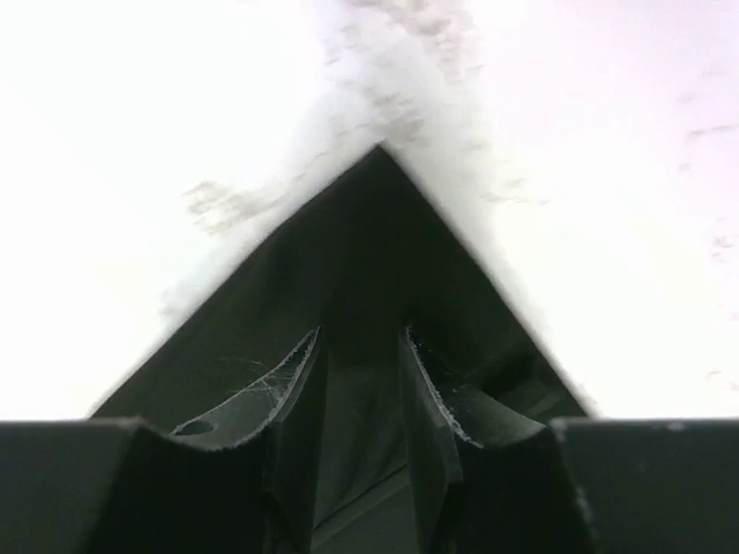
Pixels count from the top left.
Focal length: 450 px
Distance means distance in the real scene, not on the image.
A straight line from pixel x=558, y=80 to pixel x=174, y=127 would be 119 millimetres long.
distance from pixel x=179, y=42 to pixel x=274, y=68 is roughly 32 millimetres
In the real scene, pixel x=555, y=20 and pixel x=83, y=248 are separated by 173 millimetres, point to point.
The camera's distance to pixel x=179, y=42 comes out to 140 millimetres.
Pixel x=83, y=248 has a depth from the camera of 165 millimetres.
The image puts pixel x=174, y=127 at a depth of 148 millimetres.
